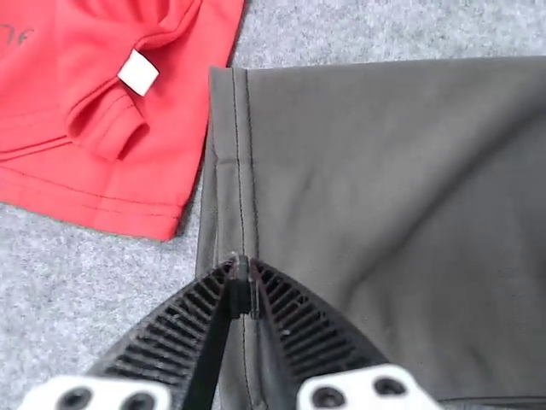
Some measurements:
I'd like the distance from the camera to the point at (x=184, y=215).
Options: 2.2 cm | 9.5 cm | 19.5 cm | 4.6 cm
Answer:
19.5 cm
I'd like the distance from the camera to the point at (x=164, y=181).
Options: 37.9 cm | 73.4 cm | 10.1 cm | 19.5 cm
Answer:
19.5 cm
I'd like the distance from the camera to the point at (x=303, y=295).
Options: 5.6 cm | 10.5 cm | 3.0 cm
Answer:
10.5 cm
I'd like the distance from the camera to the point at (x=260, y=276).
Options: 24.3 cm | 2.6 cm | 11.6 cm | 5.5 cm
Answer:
11.6 cm
